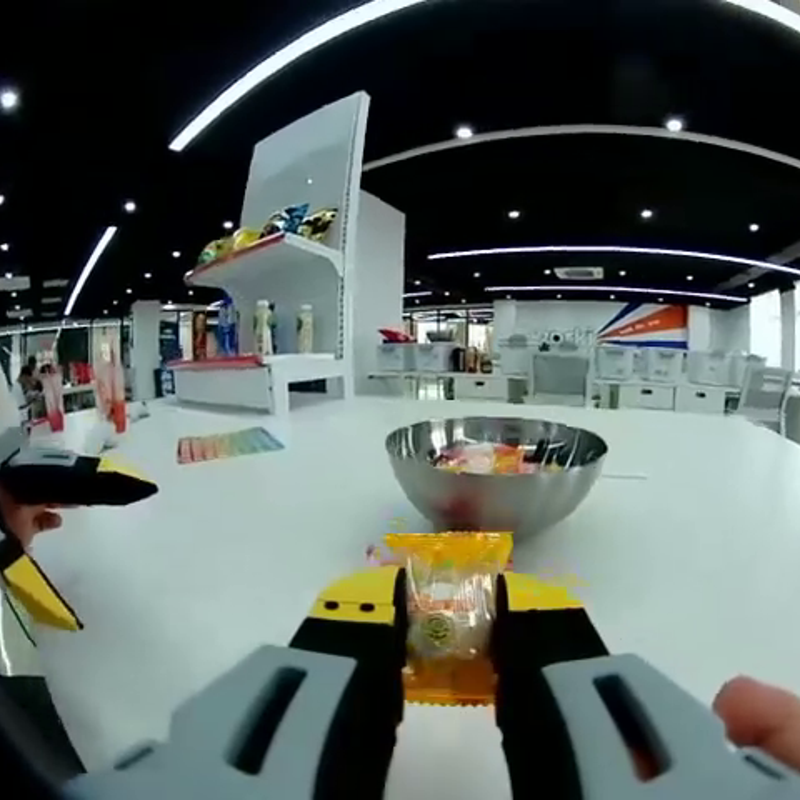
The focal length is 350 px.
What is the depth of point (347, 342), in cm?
121.7
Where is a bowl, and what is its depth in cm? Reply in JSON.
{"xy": [457, 500], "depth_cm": 23.9}
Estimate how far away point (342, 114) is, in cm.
109.1
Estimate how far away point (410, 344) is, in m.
2.828
